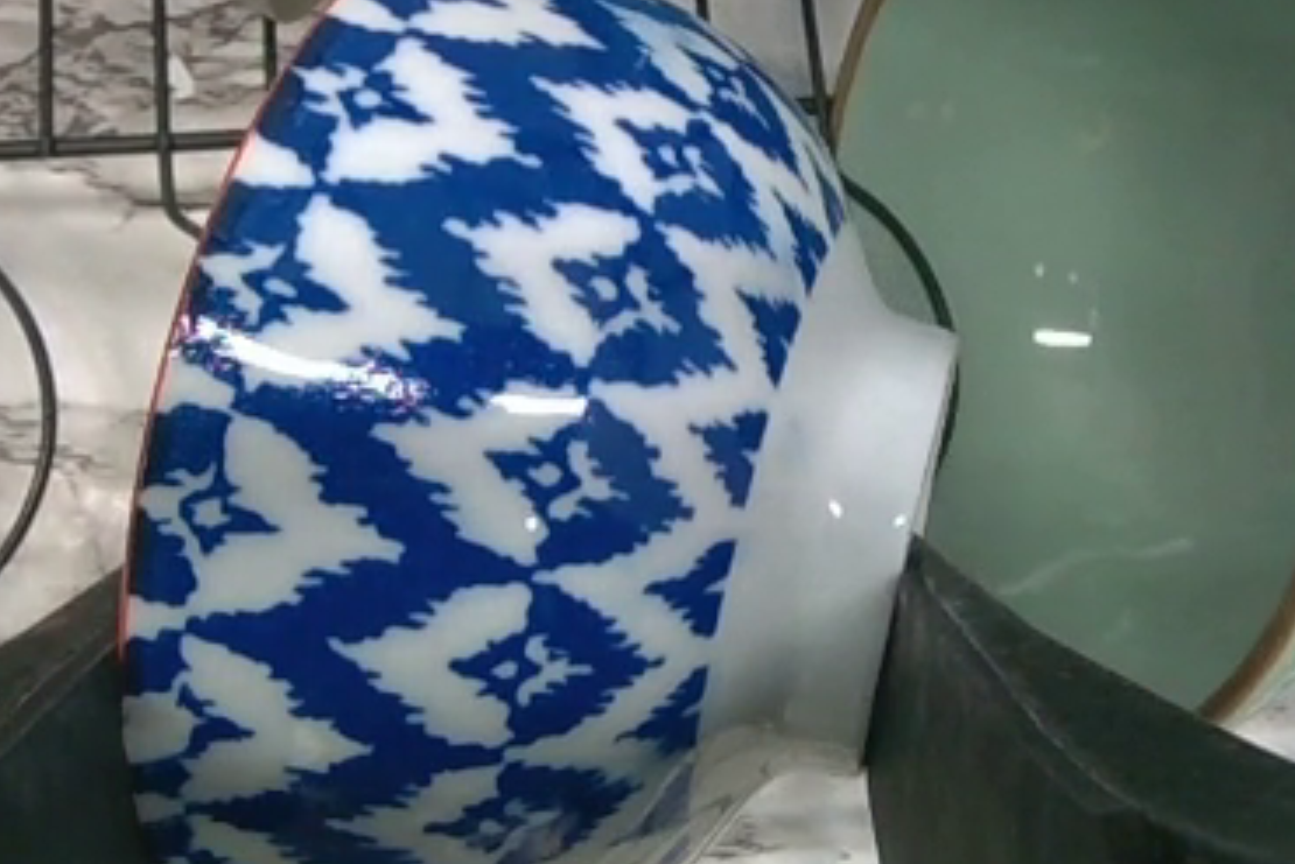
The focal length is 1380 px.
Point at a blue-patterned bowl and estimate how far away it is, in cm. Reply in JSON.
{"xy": [523, 477], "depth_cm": 10.3}
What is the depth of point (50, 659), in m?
0.105
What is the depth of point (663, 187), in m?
0.113
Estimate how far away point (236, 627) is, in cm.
10.1
